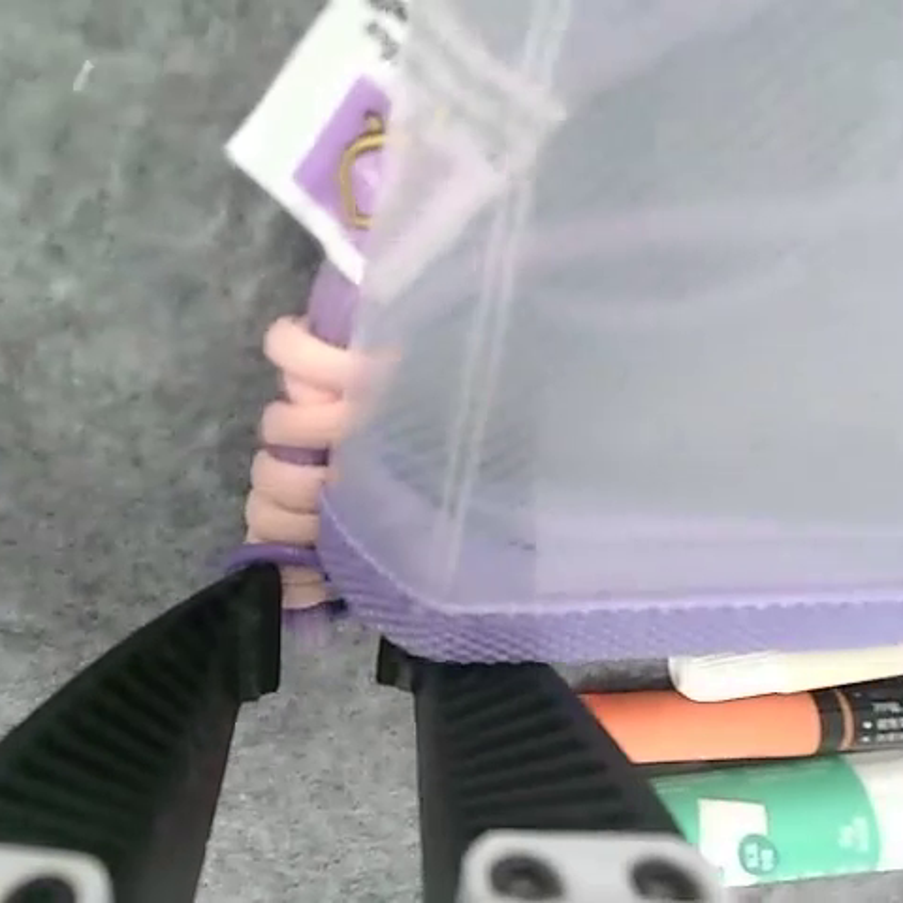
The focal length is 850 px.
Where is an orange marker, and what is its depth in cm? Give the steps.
Pixel: (657, 725)
Opposite edges: (754, 696), (758, 756)
Size in the image = √((758 - 754)² + (756 - 696)²) = 60 px
Real size ≈ 1.1 cm
Distance from the camera = focal length · real size / size in the image = 850 · 1.1 / 60 = 15.6 cm
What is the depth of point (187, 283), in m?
0.115
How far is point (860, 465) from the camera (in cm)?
12.9
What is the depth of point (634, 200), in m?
0.108
